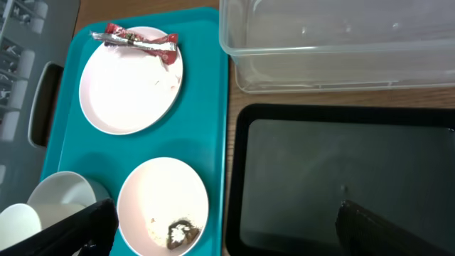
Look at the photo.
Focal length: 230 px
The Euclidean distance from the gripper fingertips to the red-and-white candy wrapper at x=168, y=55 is 318 millimeters.
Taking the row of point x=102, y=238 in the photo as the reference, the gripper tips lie above it.
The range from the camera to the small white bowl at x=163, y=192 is 305 millimeters.
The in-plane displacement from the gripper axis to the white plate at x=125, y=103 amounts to 166 millimeters to the left and 50 millimeters down.
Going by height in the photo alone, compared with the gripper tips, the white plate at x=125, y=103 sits higher.
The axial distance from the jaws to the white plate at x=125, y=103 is 287 millimeters.
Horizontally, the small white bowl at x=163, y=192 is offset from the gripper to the left.
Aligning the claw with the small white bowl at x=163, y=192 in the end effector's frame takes 83 millimeters to the left and 134 millimeters down.
